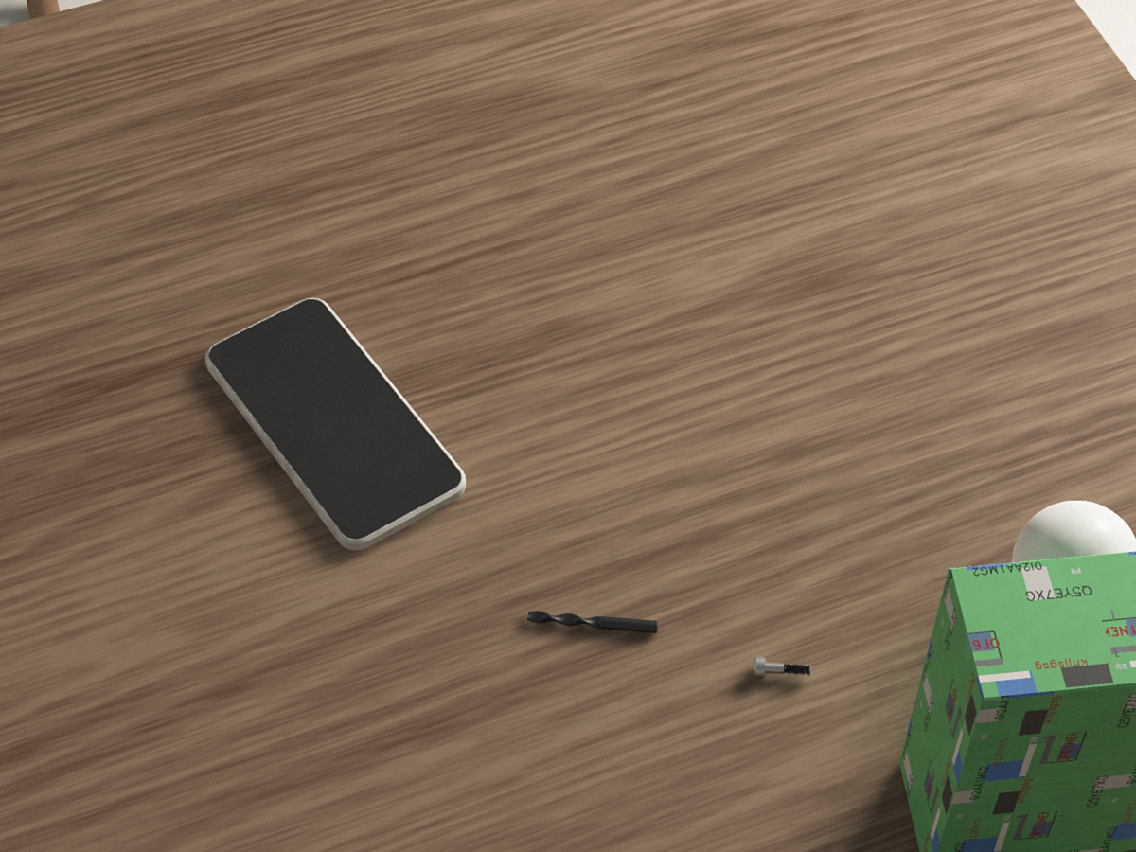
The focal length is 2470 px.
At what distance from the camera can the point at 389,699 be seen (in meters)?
1.106

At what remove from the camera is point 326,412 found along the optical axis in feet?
3.909

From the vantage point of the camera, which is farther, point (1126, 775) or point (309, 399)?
point (309, 399)

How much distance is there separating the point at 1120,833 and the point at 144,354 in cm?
52.2

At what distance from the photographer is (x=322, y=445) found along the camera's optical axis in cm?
118.0

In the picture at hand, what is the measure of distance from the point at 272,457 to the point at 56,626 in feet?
0.436

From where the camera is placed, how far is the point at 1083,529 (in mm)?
1098

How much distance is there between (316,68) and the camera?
1342 mm

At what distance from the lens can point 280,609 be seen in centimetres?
113.4

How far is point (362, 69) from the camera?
134.2 centimetres

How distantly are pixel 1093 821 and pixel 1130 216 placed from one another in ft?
1.268

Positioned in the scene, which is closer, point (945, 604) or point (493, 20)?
point (945, 604)

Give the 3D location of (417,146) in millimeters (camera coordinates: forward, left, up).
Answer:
(1308, 80, 148)

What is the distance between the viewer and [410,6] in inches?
54.00

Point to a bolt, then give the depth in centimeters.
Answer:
[777,667], 111.1 centimeters

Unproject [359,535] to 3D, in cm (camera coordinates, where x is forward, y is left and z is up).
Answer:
(114.9, 9.7, -5.1)

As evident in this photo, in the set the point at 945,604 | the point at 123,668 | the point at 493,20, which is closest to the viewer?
the point at 945,604

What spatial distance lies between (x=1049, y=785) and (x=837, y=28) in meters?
0.524
